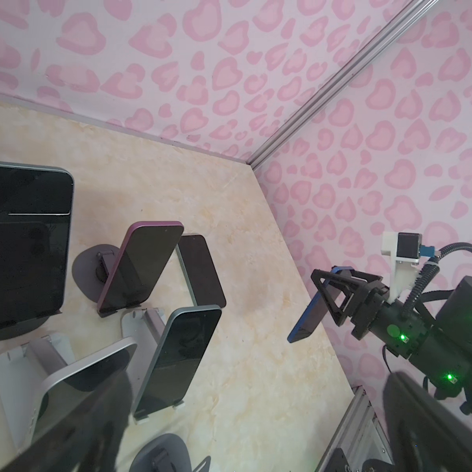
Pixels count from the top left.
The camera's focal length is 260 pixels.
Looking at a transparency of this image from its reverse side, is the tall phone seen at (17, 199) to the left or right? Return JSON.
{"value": "right"}

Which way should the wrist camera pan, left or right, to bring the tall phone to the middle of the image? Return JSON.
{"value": "left"}

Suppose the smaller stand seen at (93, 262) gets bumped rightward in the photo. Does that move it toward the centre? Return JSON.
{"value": "yes"}

